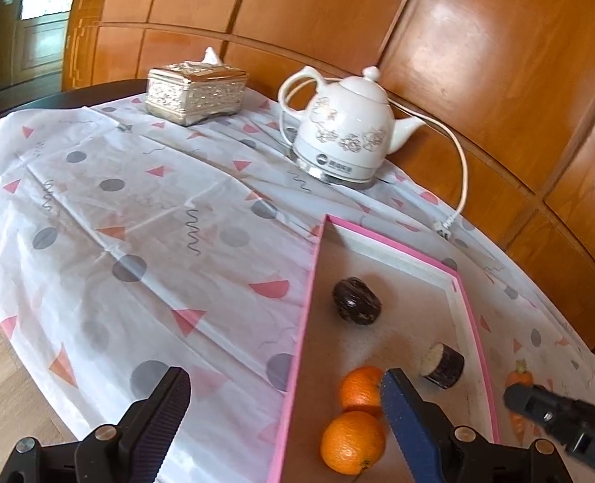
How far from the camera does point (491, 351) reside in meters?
0.307

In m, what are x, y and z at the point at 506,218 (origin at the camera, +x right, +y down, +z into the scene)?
(0.402, -0.060, 0.484)

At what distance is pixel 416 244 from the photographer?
0.386 m

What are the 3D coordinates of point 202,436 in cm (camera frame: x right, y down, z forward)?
(-5.7, 11.5, 14.8)

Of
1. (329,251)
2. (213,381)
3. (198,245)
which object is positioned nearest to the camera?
(213,381)

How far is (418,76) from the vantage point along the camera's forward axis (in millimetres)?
472

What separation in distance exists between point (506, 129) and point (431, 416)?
54.8cm

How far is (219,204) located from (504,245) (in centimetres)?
52.7

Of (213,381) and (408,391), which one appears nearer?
(408,391)

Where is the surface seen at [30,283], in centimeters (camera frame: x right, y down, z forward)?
(-22.4, 2.5, 18.1)

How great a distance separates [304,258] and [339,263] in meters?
0.037

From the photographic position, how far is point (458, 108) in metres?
0.459

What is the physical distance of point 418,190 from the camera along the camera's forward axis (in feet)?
1.747

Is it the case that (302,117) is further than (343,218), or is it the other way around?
(302,117)

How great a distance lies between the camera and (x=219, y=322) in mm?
214

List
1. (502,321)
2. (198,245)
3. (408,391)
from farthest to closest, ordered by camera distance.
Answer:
(502,321)
(198,245)
(408,391)

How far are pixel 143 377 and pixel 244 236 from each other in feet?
0.569

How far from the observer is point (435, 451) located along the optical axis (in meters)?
0.061

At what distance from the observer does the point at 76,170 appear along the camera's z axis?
0.988 feet

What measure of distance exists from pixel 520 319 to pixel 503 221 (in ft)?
0.648

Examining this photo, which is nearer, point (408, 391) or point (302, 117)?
point (408, 391)

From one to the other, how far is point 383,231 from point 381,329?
15.3 centimetres

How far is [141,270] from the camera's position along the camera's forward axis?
224 mm
